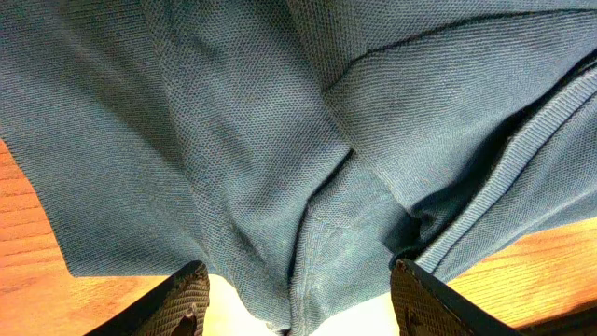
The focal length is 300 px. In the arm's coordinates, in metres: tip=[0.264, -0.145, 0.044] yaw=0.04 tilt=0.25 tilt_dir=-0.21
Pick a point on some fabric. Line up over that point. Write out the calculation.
Fabric: pixel (293, 140)
Going straight down, the gripper lands at: (273, 193)
Offset right in the image: about 0.010 m
Offset up in the image: about 0.025 m
Image right, in the arm's axes = (cos(yaw), sin(yaw)) = (cos(0.04), sin(0.04)) = (0.999, 0.040)
Image up, in the arm's axes = (-sin(yaw), cos(yaw)) = (-0.040, 0.999)
Move = offset right * image right + offset up * image up = 0.010 * (0.999, 0.040) + 0.025 * (-0.040, 0.999) = (0.009, 0.025) m
Goal = tip + move = (0.264, -0.145) + (0.009, 0.025) = (0.273, -0.120) m
Distance to move = sqrt(0.009^2 + 0.025^2) = 0.027 m
Already lined up (within 0.02 m)? 0.027 >= 0.02, so no
